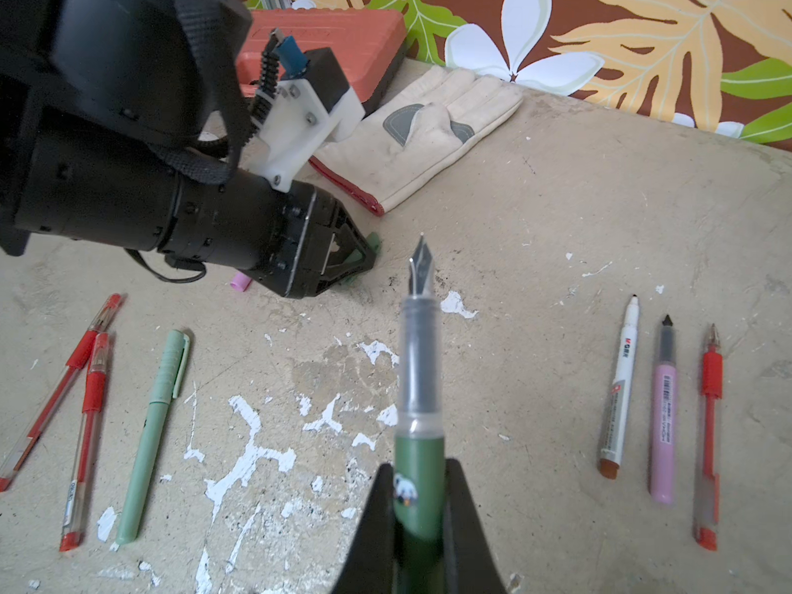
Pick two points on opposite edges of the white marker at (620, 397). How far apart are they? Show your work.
Actual size ≈ 12.7 cm
Edges: (607, 477), (638, 298)
Apparent size = √((638 - 607)² + (477 - 298)²) = 182 px
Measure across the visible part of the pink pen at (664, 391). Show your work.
Actual size ≈ 12.1 cm
Edges: (660, 501), (668, 315)
Apparent size = √((668 - 660)² + (501 - 315)²) = 186 px
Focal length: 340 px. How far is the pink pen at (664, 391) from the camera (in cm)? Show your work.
Depth = focal length × actual size / apparent size = 340 × 12.1 / 186 = 22.1 cm
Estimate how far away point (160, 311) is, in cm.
30.2
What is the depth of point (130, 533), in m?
0.207
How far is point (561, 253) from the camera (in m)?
0.297
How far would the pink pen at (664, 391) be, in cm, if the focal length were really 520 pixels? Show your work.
Depth = focal length × actual size / apparent size = 520 × 12.1 / 186 = 33.8 cm
